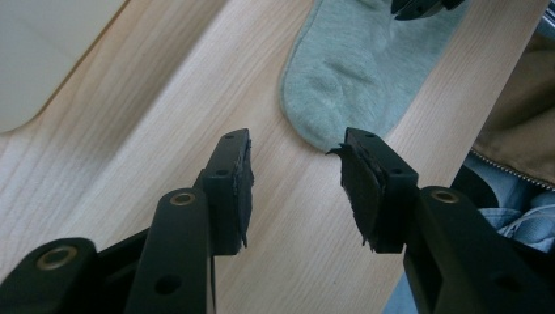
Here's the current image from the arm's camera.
### From where this photo was taken, how far away is the sock located at (346,72)?
A. 0.241 metres
B. 0.158 metres
B. 0.158 metres

### From where this photo was taken, how far away is point (422,261)?
A. 0.050 metres
B. 0.101 metres
C. 0.071 metres
C. 0.071 metres

### From where this photo was taken, how far away is point (334,217)?
A. 0.088 metres
B. 0.026 metres
C. 0.164 metres
D. 0.048 metres
C. 0.164 metres

